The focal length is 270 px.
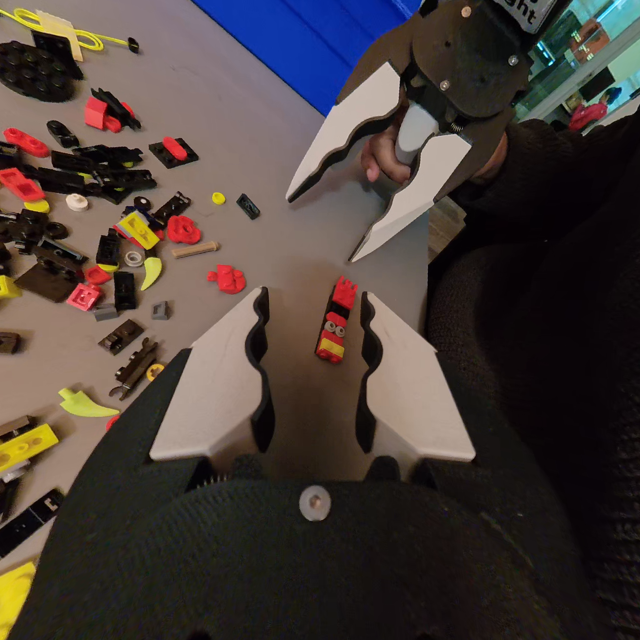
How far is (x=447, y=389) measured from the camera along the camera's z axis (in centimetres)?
7.9

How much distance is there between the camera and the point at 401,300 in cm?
24.4

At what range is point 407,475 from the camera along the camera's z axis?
0.067 m

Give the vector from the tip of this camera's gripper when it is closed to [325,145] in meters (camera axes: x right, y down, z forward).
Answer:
(0.003, -0.098, 0.021)

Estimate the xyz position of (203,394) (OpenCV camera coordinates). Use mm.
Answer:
(-33, 21, 76)

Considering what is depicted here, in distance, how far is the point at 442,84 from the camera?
6.48 inches

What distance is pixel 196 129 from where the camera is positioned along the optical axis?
19.2cm

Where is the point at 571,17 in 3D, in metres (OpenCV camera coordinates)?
(3.180, -3.820, 3.395)

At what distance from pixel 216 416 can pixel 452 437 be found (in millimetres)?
60

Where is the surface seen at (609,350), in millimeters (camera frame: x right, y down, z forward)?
(167, 17, 155)

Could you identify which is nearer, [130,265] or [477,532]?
[477,532]

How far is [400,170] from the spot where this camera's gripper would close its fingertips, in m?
0.148

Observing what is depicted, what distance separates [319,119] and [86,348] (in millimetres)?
298

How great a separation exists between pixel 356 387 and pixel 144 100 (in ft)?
0.782

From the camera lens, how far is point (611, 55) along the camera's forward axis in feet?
7.842

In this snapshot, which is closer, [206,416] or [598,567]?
[206,416]

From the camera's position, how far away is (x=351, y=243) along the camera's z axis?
236mm

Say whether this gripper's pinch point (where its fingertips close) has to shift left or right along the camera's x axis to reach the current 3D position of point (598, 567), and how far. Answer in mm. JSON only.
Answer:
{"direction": "right", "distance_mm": 132}

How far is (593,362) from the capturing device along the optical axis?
16.0cm

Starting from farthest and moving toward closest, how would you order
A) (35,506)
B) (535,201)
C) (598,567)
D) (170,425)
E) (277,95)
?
(535,201)
(277,95)
(598,567)
(35,506)
(170,425)

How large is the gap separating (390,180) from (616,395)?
279 mm

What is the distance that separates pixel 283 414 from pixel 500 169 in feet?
1.051

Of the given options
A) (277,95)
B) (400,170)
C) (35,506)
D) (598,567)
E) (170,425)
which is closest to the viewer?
(170,425)

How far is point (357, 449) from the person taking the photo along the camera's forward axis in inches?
6.49

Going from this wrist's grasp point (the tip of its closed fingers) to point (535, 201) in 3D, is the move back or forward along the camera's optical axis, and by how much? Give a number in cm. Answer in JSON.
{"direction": "forward", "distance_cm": 13.5}

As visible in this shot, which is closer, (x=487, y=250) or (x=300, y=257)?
(x=300, y=257)
